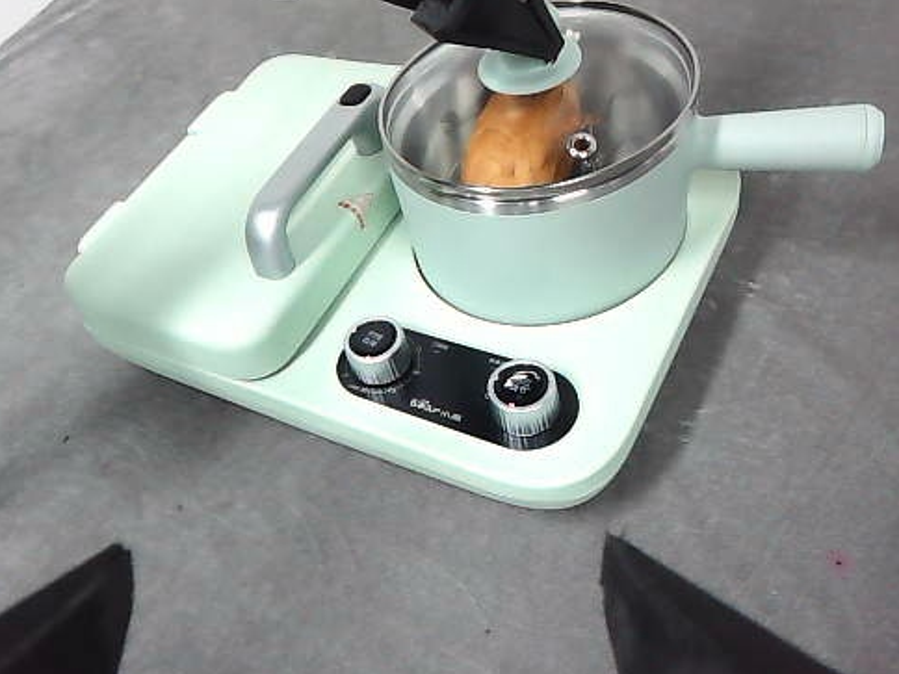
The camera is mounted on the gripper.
To move the lid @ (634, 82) toward the middle of the image, do I slide it right or left?
(A) left (B) right
Answer: (A) left
Would turning the camera left reduce the error in centring the lid?
(A) yes (B) no
Answer: (B) no
